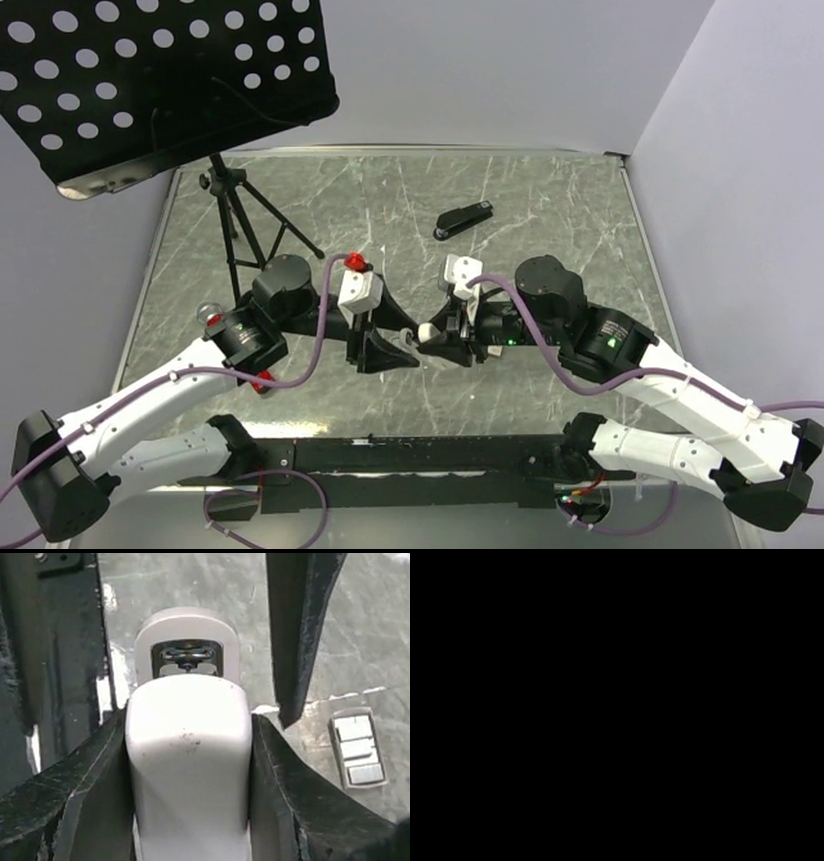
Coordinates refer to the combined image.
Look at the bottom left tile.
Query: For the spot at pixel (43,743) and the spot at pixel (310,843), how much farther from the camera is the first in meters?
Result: 0.370 m.
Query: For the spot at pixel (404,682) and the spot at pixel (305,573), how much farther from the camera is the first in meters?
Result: 0.297 m.
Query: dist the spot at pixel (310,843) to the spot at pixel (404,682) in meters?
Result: 0.395 m.
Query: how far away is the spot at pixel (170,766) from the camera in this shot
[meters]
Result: 0.120 m.
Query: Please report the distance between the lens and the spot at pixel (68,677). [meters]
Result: 0.451 m.
